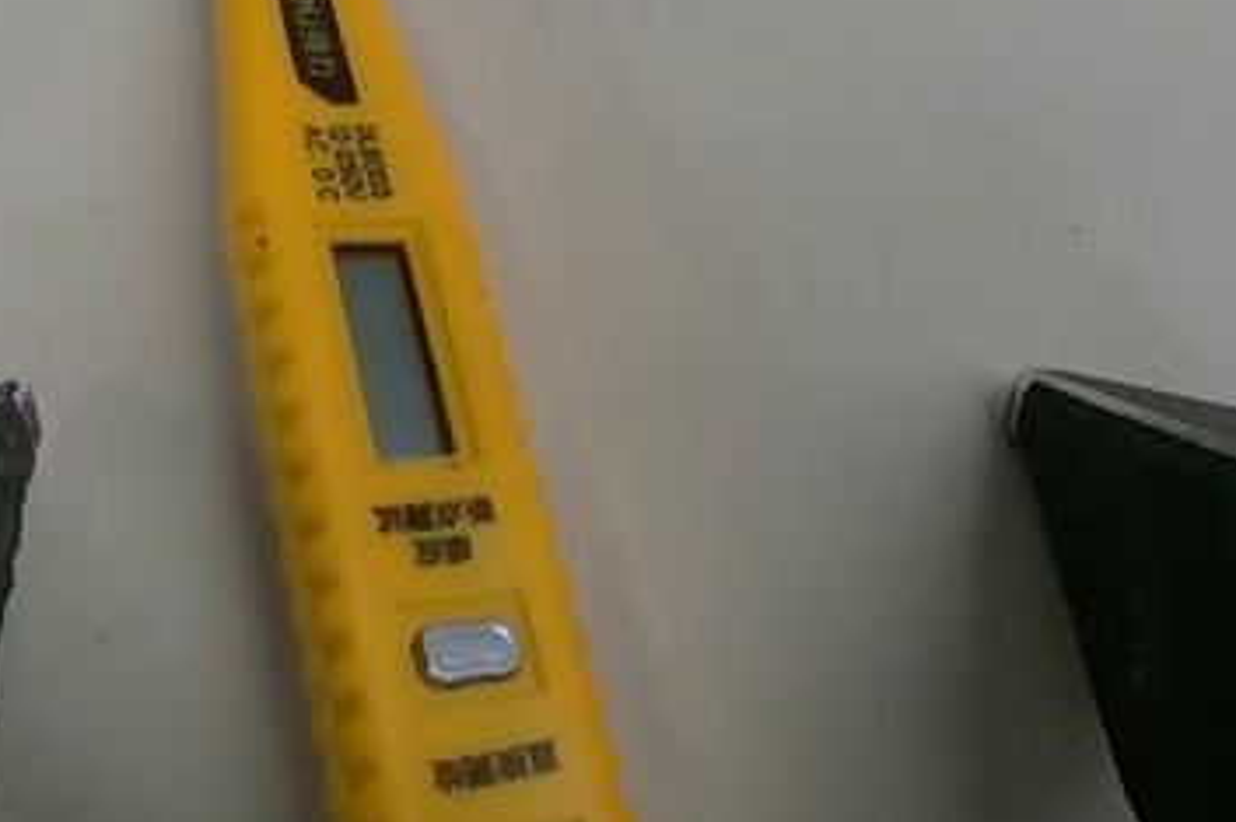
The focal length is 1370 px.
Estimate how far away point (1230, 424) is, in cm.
7.9
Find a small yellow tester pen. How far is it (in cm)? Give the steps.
Location: (393, 435)
Endpoints: (255, 371), (494, 319)
Size in the image = √((494 - 255)² + (371 - 319)²) = 245 px
Physical size ≈ 1.7 cm
Distance from the camera = focal length · physical size / size in the image = 1370 · 1.7 / 245 = 9.5 cm
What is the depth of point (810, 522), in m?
0.100
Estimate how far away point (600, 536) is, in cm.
9.9
